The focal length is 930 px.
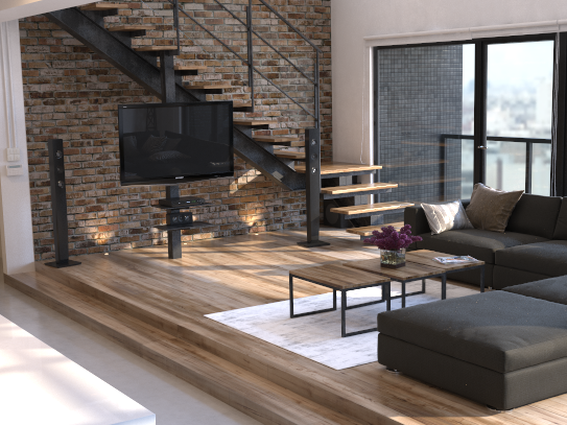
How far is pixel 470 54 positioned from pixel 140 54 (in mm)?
3192

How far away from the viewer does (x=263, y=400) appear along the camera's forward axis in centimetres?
524

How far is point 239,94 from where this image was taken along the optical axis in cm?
1017

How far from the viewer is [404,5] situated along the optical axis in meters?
9.69

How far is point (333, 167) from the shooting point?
1017 cm

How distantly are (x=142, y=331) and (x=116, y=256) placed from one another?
2581 millimetres

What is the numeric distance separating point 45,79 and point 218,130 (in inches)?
68.6

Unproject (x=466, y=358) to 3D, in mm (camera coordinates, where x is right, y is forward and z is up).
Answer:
(949, 4806, -760)

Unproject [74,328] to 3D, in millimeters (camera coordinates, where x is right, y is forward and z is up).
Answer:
(-1653, 7286, -918)

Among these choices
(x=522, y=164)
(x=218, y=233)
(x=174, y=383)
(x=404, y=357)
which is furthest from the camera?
(x=218, y=233)

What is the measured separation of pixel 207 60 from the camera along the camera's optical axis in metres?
9.90

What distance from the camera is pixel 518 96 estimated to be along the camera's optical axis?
8.64 meters

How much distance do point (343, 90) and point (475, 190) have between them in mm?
2854

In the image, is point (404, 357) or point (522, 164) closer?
point (404, 357)

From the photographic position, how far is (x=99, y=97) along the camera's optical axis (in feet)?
30.4

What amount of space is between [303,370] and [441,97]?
15.6 feet

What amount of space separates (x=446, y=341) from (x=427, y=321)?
231mm

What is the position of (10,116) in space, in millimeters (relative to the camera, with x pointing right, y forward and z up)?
(-2593, 8799, 913)

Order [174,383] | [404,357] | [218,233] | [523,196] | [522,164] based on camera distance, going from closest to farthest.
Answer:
[404,357] < [174,383] < [523,196] < [522,164] < [218,233]

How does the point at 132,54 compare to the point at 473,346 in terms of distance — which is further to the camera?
the point at 132,54

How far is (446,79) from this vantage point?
937cm

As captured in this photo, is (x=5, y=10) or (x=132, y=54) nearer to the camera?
(x=5, y=10)

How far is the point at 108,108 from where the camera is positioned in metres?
9.33
